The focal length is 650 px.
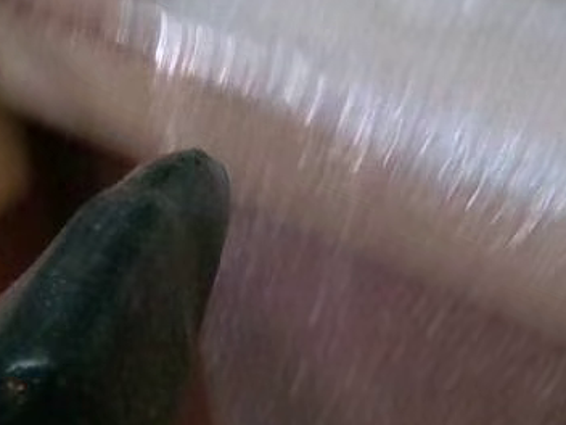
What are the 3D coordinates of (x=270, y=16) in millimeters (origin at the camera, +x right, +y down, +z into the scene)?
(-7, -108, 350)

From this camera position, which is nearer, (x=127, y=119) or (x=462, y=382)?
(x=462, y=382)

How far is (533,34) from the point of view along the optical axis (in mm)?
322

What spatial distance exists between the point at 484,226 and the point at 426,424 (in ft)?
0.492

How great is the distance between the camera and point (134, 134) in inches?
16.66

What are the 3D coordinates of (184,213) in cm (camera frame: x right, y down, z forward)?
(-1.2, 0.0, 8.3)

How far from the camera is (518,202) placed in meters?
0.271

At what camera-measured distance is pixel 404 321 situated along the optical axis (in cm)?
34.9

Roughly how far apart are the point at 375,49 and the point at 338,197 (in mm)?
79

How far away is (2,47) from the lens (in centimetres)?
45.4

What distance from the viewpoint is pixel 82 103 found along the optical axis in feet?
1.433

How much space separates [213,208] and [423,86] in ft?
0.755

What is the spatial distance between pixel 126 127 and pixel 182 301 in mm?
360

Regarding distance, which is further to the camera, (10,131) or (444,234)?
(10,131)

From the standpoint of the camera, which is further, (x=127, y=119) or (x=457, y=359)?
(x=127, y=119)

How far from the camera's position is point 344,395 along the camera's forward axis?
0.411 meters

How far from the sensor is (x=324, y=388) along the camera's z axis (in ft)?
1.376
